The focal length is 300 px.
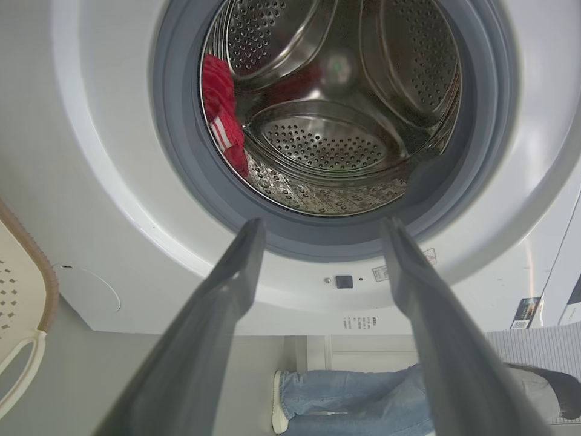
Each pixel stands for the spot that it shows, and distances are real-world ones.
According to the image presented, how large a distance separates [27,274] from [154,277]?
0.132 m

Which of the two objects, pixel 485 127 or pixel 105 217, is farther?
pixel 105 217

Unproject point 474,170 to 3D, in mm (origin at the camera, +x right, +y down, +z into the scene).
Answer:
(183, -47, 277)

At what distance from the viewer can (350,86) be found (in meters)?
0.626

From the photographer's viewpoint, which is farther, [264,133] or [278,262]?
[264,133]

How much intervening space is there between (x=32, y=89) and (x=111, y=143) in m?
0.081

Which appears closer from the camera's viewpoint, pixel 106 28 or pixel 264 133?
pixel 106 28

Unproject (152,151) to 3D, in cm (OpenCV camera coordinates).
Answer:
(-14.9, -7.3, 34.2)

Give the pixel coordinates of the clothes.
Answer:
[223,114]

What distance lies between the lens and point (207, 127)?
395 mm

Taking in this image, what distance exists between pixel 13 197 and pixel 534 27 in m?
0.578

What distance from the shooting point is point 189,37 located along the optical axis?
0.271m

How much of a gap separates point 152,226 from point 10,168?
0.553 feet

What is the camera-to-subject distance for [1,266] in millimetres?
362

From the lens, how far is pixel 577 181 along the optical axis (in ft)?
0.816

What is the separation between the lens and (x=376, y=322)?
1.312 feet

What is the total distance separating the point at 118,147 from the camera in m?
0.345

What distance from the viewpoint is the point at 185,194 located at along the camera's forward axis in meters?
0.365
